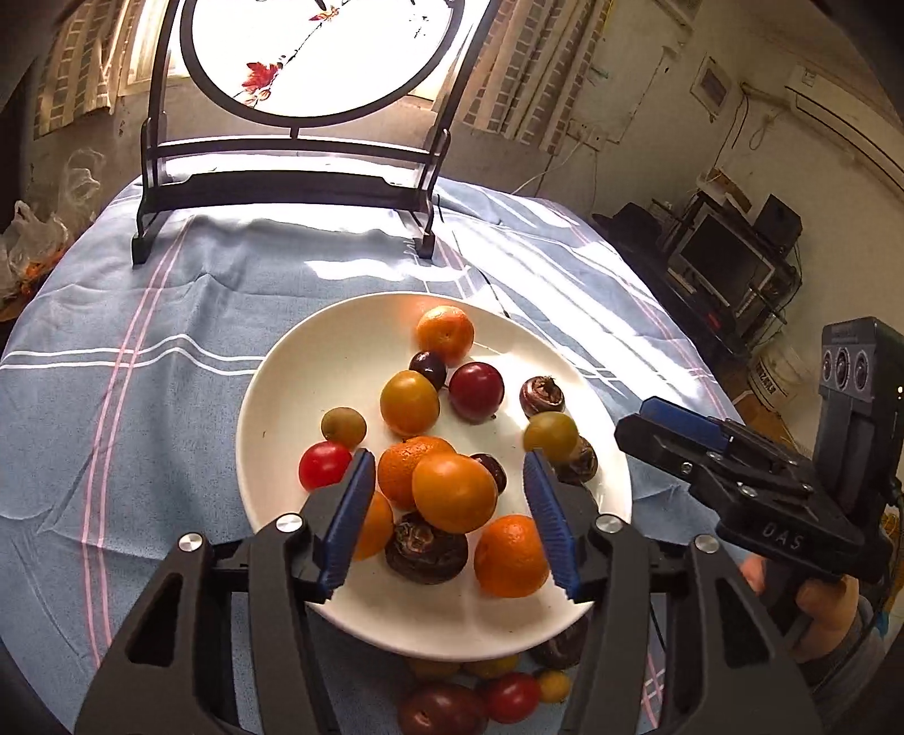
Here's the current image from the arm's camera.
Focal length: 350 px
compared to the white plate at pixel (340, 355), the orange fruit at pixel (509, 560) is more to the right in this shot.
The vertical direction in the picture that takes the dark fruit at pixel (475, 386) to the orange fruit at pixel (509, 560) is down.
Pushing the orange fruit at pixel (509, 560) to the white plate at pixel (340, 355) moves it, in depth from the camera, farther
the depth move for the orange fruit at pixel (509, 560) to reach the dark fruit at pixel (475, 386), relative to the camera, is farther
